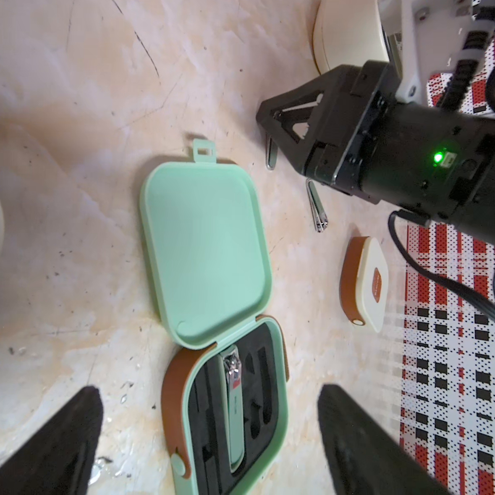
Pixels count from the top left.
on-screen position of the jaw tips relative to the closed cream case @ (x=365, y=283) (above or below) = Below.
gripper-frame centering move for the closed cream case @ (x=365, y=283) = 20 cm right / 12 cm down.
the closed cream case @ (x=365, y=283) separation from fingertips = 33 cm.
